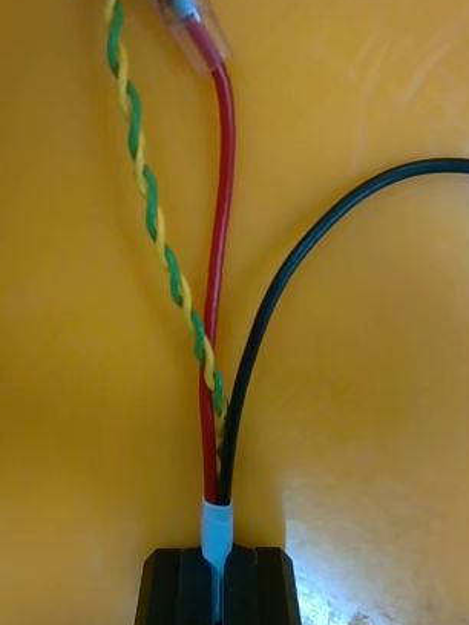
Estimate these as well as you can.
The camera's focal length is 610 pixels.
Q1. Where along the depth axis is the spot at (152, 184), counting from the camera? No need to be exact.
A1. 0.08 meters

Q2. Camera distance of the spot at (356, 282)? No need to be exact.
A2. 0.09 meters

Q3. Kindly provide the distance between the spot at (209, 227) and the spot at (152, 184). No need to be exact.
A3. 0.01 meters

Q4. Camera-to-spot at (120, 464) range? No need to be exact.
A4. 0.09 meters

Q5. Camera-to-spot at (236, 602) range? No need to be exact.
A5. 0.09 meters

